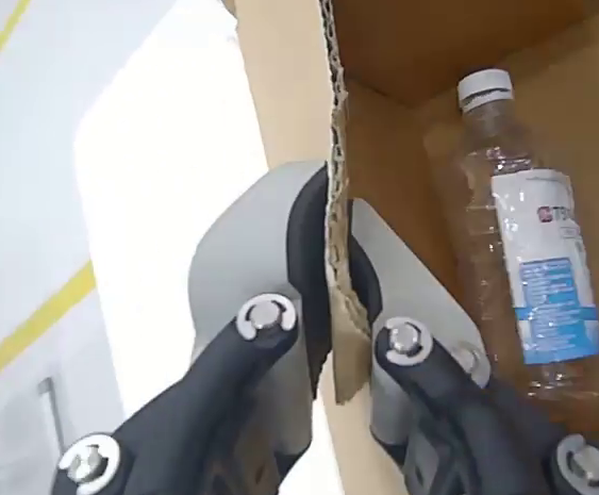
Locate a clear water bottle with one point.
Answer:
(532,235)

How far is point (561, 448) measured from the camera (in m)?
0.07

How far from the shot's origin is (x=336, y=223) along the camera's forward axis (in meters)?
0.11

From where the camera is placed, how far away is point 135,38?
5.623 feet

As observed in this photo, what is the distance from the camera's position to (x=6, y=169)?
91.90 inches

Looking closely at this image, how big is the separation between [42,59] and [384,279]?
8.141 feet

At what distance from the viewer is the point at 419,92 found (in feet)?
1.04

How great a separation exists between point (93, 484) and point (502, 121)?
0.940ft

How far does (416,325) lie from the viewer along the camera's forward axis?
94mm

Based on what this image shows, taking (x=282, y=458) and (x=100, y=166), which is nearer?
(x=282, y=458)

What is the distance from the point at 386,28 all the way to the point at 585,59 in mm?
122

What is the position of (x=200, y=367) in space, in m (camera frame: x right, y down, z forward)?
(-0.016, 0.020, 0.087)

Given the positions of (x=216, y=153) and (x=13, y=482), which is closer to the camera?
(x=216, y=153)

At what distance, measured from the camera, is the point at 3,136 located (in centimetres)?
238.3

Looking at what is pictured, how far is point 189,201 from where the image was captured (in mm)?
513

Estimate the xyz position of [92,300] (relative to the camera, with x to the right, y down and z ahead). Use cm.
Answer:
(-70.8, 18.0, 181.4)

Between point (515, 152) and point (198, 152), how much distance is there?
318 mm
